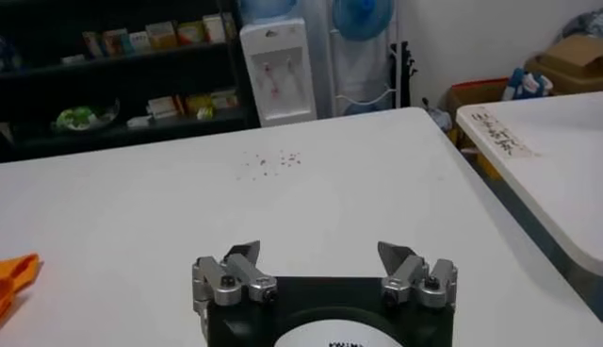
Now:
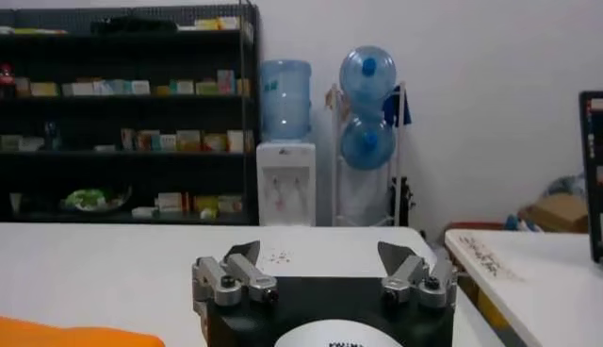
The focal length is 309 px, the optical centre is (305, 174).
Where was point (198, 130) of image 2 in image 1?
[169, 21]
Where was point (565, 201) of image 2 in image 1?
[579, 43]
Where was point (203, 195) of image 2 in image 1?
[194, 95]
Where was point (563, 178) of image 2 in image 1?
[582, 16]
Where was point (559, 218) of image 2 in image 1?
[569, 64]
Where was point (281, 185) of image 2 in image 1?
[273, 71]
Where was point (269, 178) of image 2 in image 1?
[260, 66]
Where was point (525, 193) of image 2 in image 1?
[535, 41]
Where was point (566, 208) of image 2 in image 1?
[578, 53]
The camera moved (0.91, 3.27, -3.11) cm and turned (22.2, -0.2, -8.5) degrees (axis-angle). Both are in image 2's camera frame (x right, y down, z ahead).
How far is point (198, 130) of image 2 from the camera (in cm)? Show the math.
Same point in image 1: (169, 21)
Lens distortion: small
With the camera's turn undone = (169, 21) rotated by (-22.2, 0.2, 8.5) degrees = (198, 136)
Disparity in y = 136 - 130 = 6 px, too small to triangulate
Estimated depth ≈ 192.6 cm
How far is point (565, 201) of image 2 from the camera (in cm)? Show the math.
Same point in image 1: (579, 43)
Lens distortion: small
With the camera's turn undone = (579, 43) rotated by (-22.2, 0.2, 8.5) degrees = (572, 208)
Disparity in x = 572 - 565 = 7 px, too small to triangulate
Estimated depth ≈ 170.2 cm
